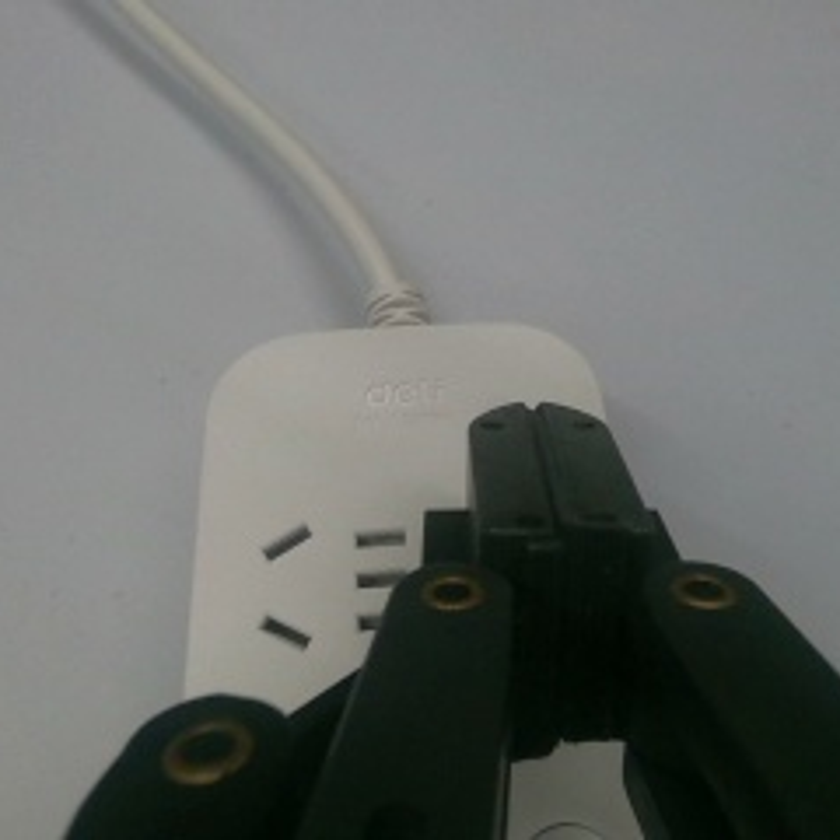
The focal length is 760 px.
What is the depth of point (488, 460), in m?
0.087
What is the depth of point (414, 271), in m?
0.180
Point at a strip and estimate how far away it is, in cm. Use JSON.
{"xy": [295, 474], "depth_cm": 12.0}
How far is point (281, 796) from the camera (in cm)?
5.5
